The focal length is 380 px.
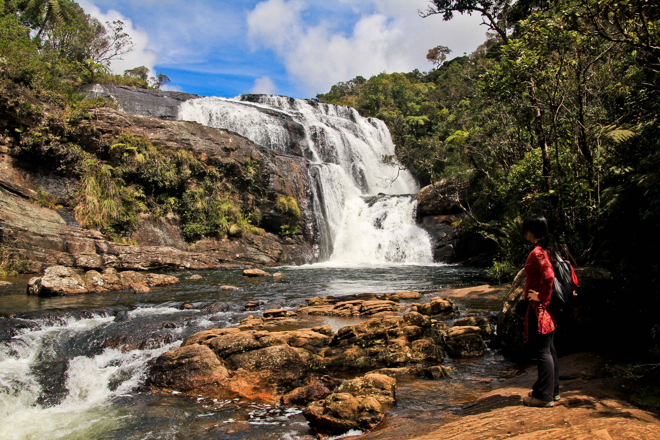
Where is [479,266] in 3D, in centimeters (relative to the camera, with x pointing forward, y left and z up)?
(1688, -655, -205)

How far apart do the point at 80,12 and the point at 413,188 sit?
29.2 meters

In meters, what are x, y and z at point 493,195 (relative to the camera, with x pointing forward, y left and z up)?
(12.98, -5.52, 0.81)

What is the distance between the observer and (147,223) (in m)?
16.4

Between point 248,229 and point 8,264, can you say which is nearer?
point 8,264

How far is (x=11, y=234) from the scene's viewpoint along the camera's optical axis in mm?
11969

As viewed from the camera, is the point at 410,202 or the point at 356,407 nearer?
the point at 356,407

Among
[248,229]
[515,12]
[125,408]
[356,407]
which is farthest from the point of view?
[248,229]

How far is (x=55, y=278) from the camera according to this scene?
991cm

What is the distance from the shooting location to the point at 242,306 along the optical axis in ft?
30.1

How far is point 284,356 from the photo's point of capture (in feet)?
17.4

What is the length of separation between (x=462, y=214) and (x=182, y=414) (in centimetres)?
1680

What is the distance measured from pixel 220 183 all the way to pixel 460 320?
15.0 meters

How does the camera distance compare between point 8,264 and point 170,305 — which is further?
point 8,264

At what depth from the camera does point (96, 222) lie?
582 inches

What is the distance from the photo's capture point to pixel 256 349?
216 inches

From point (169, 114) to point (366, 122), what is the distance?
1583 centimetres

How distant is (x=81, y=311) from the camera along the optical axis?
7781 mm

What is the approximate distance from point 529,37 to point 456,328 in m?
4.83

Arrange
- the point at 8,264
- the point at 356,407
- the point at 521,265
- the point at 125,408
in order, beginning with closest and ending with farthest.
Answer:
the point at 356,407 → the point at 125,408 → the point at 521,265 → the point at 8,264

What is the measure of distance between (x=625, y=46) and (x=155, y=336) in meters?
8.87

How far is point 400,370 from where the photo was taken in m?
5.12

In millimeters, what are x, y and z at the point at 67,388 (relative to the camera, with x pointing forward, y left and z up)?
(4953, 3382, -2169)
